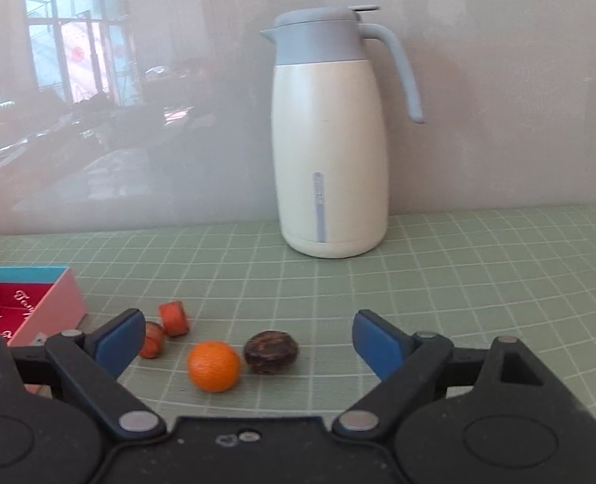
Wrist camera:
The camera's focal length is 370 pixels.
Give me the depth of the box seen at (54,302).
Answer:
Approx. 28.8 centimetres.
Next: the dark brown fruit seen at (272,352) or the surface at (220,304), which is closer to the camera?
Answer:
The dark brown fruit seen at (272,352).
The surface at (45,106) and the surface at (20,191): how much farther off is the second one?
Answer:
Approx. 7.3 centimetres.
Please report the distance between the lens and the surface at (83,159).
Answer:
Approx. 51.7 centimetres.
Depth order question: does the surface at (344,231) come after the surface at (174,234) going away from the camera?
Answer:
No.
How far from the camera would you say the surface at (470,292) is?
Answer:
Approx. 34.0 centimetres.
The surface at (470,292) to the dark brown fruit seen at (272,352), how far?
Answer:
Approx. 20.7 centimetres.
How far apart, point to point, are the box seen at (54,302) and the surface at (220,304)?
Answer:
Approx. 16.3 centimetres.
